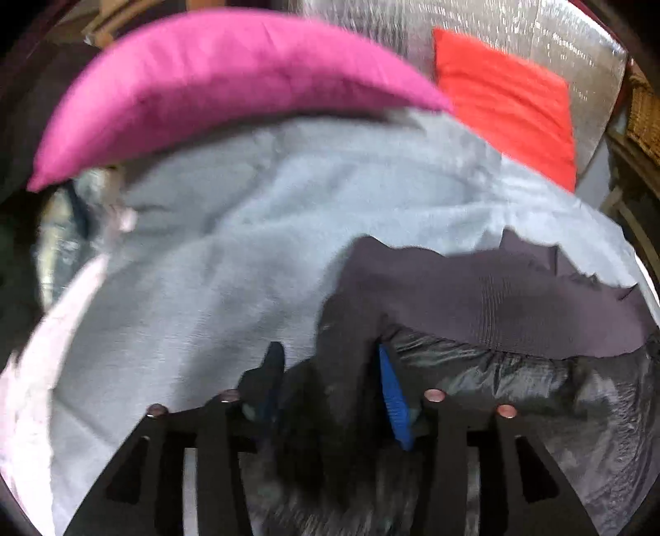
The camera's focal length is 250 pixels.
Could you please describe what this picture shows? A black gripper is over a dark garment lying on a grey fabric surface, with a bright pink cushion and a red-orange one behind it.
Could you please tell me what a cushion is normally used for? Resting or leaning on comfortably.
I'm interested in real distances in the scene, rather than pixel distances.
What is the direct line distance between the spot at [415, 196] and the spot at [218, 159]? 18.6 cm
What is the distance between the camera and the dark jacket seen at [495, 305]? 12.3 cm
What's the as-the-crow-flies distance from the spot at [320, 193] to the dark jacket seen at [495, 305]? 15.9 cm
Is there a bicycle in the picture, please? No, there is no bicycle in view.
